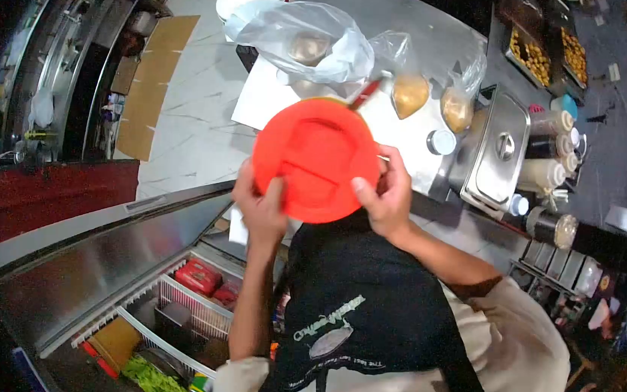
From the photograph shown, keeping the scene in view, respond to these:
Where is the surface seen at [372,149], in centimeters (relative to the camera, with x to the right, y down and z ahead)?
(7.3, -5.7, 27.7)

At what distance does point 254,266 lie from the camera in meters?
0.33

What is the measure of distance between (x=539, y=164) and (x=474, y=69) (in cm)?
32.0

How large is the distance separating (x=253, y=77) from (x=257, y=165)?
47.6 centimetres

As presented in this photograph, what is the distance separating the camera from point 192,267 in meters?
1.12

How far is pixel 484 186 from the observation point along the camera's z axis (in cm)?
45.9

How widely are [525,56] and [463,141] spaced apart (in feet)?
1.77

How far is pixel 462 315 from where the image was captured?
0.557 feet

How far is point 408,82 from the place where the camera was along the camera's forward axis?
1.671 feet

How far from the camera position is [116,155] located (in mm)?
1428

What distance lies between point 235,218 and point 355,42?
44.1cm

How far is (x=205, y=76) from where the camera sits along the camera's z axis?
1.37m

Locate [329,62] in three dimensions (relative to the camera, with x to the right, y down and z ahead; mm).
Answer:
(30, -291, 447)

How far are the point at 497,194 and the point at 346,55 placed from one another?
0.51 meters

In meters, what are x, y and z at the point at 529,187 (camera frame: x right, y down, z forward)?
(0.673, -0.025, 0.495)

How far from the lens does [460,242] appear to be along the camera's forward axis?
1.50 meters

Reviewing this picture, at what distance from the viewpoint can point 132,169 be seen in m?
1.48
